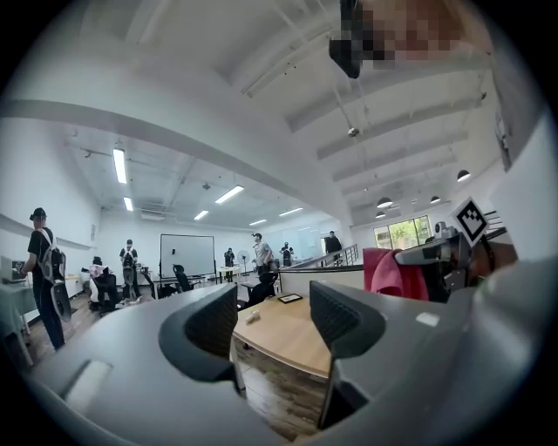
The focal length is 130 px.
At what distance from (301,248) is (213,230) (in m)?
4.385

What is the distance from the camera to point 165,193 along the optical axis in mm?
3996

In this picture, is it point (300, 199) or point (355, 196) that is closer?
point (300, 199)

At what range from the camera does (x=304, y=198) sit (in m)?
2.548

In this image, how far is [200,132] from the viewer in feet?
3.138

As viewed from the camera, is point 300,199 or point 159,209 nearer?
point 300,199

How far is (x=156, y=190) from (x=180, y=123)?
4.449 meters

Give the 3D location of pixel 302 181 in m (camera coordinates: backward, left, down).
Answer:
(-2.472, -0.520, -0.762)

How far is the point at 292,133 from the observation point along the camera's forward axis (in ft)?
8.534

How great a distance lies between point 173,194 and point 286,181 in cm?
462.9

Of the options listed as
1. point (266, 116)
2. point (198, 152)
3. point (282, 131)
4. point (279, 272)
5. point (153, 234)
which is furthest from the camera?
point (153, 234)

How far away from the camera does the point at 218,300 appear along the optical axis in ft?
0.226

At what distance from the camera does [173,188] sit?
383.4cm

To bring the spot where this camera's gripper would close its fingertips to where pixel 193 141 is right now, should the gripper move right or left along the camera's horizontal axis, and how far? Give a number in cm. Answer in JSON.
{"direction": "left", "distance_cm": 71.8}

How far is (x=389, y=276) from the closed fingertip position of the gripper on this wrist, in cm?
21.8

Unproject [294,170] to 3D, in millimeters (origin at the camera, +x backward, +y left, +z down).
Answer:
(-2281, -326, -915)

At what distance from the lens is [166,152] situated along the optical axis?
7.684 feet

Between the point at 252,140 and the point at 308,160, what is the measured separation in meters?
2.085

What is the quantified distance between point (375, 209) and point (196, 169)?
25.521ft

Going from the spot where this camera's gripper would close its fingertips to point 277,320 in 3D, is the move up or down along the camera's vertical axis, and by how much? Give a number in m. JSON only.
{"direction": "down", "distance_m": 0.646}

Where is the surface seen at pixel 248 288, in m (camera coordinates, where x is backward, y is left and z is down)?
(-1.999, 0.450, 1.128)

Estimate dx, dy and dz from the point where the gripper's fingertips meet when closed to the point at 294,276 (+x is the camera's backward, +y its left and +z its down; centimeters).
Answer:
(-128.3, -19.3, 57.5)

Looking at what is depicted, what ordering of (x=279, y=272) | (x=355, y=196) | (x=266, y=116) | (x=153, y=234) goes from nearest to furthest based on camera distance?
(x=279, y=272) → (x=266, y=116) → (x=153, y=234) → (x=355, y=196)

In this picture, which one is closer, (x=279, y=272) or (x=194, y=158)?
(x=279, y=272)

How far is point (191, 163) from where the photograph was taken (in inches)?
115.78

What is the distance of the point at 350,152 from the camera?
354.9 cm

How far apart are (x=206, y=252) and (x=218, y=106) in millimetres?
2965
